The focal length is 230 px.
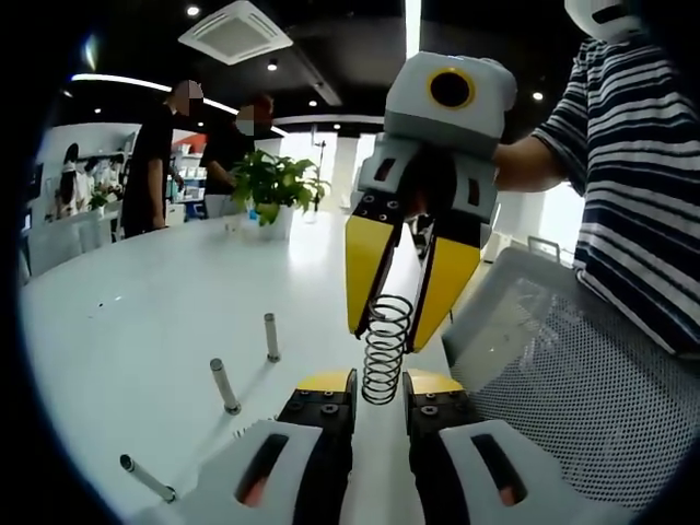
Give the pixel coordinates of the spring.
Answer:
(383, 350)

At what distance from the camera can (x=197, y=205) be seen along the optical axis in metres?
3.979

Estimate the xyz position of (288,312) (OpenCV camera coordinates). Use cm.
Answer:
(-12.4, 6.6, 33.8)

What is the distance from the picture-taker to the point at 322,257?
2.131 feet

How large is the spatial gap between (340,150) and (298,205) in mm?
4310

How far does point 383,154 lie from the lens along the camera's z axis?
128mm

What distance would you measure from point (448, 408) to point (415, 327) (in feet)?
0.117

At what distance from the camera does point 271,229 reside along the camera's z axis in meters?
0.752

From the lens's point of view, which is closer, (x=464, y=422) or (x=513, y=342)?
(x=464, y=422)

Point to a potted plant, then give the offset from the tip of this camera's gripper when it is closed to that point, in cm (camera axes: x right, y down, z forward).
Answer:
(276, 181), offset (-32.1, -36.3, 59.4)

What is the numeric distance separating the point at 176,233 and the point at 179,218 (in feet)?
8.669

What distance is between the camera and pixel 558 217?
2742mm

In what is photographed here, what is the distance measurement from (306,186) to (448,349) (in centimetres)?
70.4

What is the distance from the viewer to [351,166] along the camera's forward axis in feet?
14.517

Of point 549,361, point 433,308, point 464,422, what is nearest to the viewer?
point 464,422

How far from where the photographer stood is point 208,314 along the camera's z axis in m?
0.283

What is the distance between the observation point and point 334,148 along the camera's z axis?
173.63 inches

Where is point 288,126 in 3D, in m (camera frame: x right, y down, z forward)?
(-1.813, -3.234, 4.267)

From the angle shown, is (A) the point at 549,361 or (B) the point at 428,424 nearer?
(B) the point at 428,424
